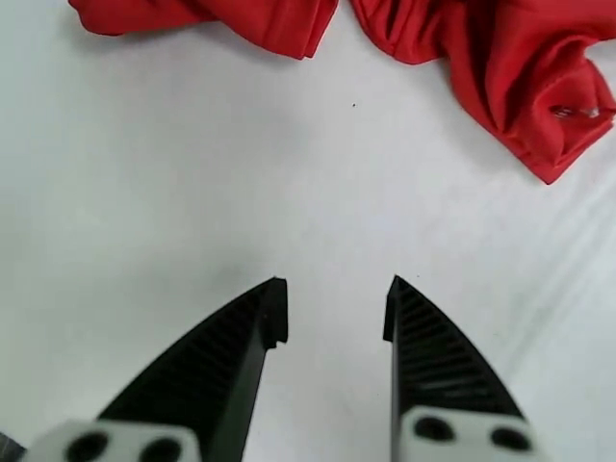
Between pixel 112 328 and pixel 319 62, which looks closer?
pixel 319 62

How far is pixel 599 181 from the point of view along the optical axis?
0.17 metres

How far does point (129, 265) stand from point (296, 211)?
0.09m

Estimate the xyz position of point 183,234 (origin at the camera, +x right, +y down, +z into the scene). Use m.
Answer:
(-0.060, 0.002, 0.209)

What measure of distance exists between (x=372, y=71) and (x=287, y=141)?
47mm

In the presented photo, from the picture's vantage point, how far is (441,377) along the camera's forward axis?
0.09 meters

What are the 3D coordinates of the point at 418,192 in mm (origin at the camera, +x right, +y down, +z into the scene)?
(48, -16, 188)

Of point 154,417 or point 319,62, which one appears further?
point 319,62

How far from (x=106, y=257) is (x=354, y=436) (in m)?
0.15

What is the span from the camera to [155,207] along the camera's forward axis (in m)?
0.21

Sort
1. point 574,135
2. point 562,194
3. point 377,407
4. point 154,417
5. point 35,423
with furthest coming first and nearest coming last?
point 35,423, point 377,407, point 562,194, point 574,135, point 154,417

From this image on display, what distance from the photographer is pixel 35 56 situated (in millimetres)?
212

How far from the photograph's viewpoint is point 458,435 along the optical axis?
0.07 metres

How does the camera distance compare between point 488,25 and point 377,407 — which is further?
point 377,407

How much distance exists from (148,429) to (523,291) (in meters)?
0.16

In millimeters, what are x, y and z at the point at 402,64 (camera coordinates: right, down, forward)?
(40, -69, 183)

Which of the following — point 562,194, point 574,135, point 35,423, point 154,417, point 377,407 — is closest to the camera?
point 154,417

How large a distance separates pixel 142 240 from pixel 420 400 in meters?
0.17

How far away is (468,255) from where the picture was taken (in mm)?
187

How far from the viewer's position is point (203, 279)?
0.690 ft

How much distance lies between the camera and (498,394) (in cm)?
8.6

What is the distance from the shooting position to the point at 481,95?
0.17 meters

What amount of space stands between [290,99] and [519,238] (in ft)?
0.38
